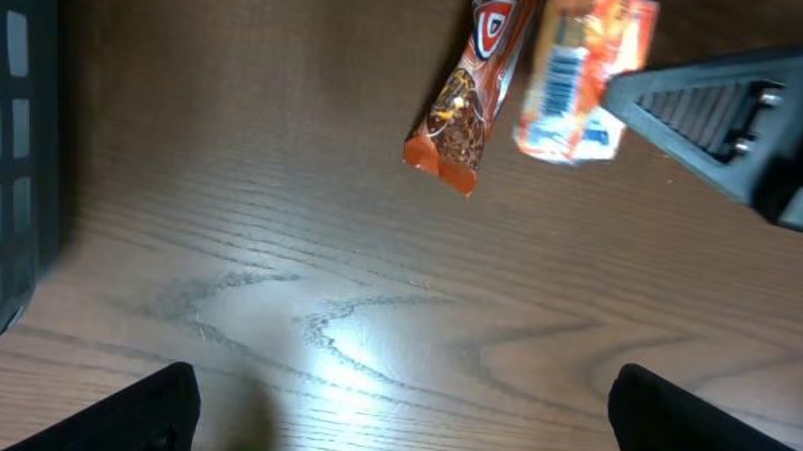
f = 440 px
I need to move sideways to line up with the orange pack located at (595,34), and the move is 10.3 centimeters right.
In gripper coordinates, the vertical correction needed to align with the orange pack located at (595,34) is 6.7 centimeters up.
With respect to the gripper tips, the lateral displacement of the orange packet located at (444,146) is 2.5 centimeters right.
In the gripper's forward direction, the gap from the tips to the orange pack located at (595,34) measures 18.2 centimeters.
